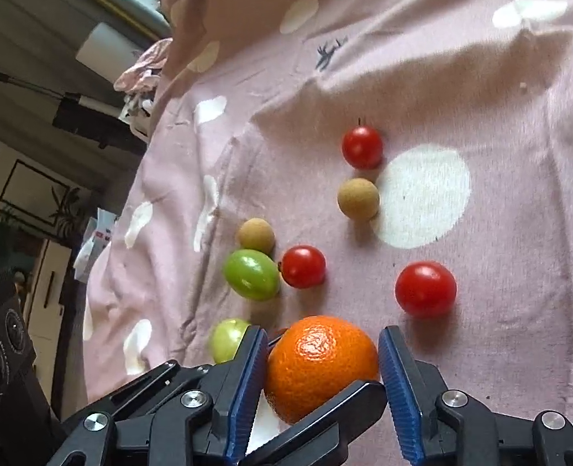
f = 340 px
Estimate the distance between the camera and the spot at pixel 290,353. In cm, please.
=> 11.2 centimeters
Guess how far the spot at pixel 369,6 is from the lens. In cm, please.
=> 30.1 centimeters
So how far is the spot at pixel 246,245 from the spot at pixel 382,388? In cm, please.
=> 17.1 centimeters
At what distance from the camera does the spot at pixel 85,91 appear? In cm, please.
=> 118.4 centimeters
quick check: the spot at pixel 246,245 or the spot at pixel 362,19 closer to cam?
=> the spot at pixel 246,245
